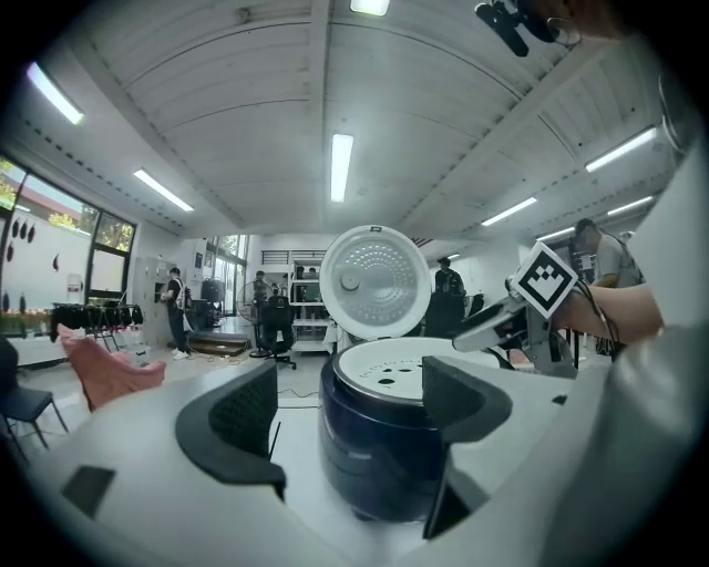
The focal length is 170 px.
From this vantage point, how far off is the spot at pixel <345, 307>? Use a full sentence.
Seen from the camera, the spot at pixel <345, 307> lies at a depth of 1.2 feet.
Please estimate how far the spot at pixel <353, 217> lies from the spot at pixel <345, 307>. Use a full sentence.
Between the spot at pixel <353, 217> and the spot at pixel <345, 307>, the distance is 11.6 feet.
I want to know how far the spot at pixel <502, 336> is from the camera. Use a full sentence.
The range from the camera to the spot at pixel <502, 336> is 0.6 feet.
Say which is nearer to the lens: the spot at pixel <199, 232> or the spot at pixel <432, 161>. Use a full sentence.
When the spot at pixel <199, 232> and the spot at pixel <432, 161> are compared by distance to the camera, the closer is the spot at pixel <432, 161>.
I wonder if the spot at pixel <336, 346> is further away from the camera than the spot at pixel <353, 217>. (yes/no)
no
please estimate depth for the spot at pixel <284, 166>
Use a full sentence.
The camera sees the spot at pixel <284, 166> at a depth of 6.2 feet.
